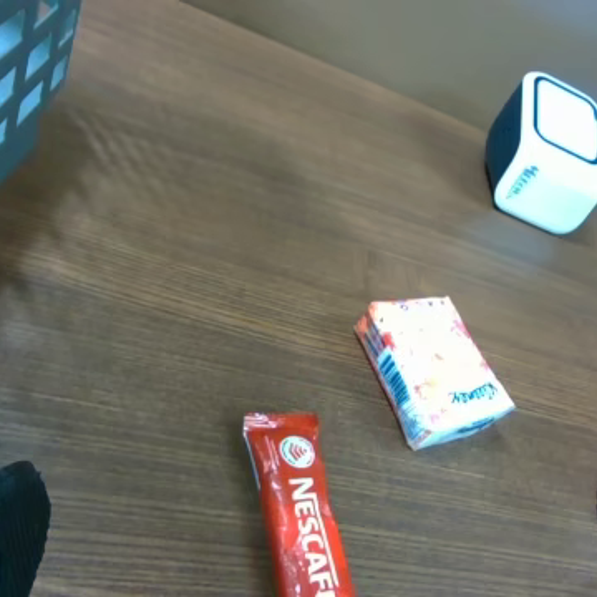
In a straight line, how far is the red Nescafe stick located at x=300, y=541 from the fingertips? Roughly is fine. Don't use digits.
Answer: Eleven centimetres
